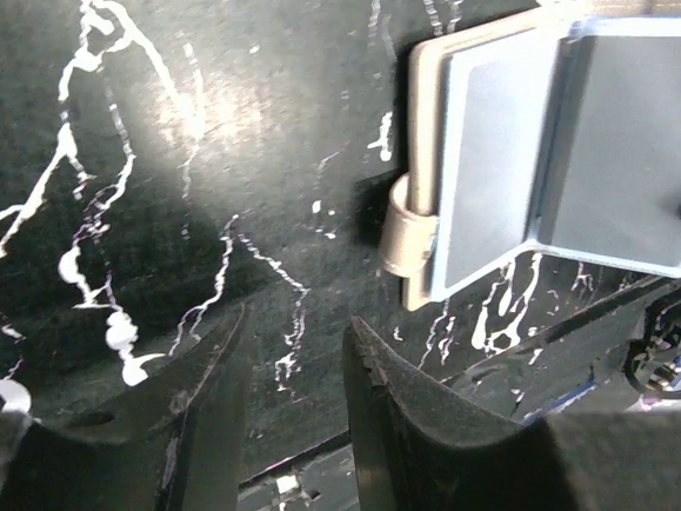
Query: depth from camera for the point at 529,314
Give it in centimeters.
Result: 27.8 cm
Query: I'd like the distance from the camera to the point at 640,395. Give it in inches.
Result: 17.6 in
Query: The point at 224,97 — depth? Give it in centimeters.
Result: 13.1 cm
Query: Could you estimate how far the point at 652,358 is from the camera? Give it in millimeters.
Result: 395 mm
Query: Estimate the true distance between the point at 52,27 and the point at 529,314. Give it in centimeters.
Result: 25.1 cm
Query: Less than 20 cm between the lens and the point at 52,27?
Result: yes
